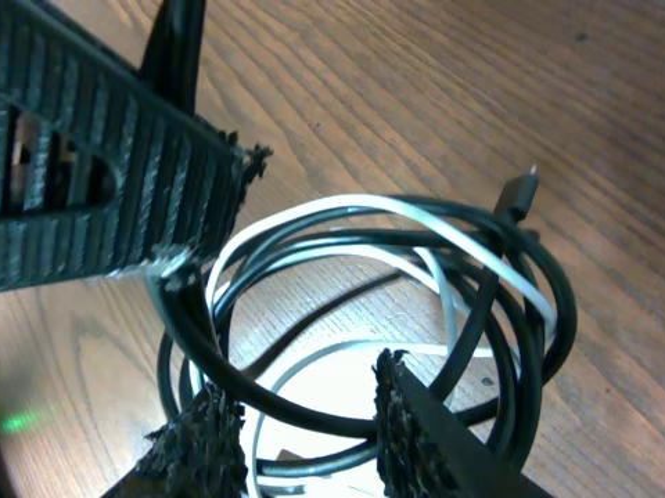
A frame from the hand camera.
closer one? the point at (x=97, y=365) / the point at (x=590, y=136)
the point at (x=590, y=136)
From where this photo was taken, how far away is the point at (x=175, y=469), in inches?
roughly 2.4in
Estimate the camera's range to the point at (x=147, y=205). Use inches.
roughly 2.3in
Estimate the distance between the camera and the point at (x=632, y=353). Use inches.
roughly 8.1in
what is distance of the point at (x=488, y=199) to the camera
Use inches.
roughly 9.2in
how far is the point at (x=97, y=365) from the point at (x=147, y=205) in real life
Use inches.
roughly 13.3in
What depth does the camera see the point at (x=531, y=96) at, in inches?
roughly 9.1in
